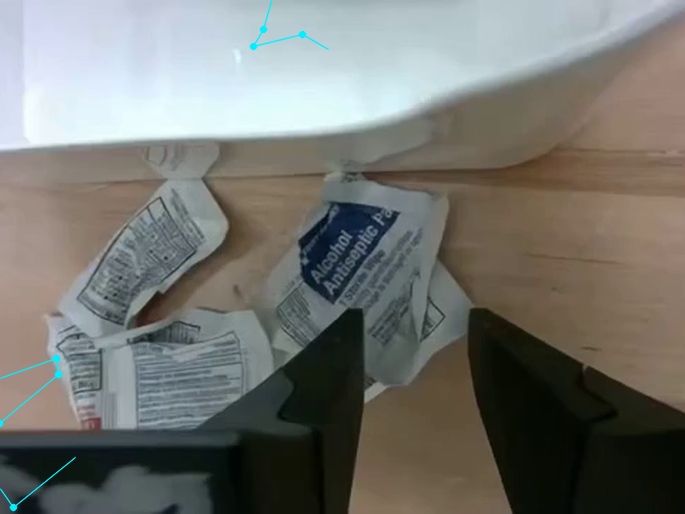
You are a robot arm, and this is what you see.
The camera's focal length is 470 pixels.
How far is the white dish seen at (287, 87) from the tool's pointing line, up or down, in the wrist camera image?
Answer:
5.4 centimeters up
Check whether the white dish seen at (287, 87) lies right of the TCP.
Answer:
no
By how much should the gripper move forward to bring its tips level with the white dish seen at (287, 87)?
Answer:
approx. 3.6 centimeters
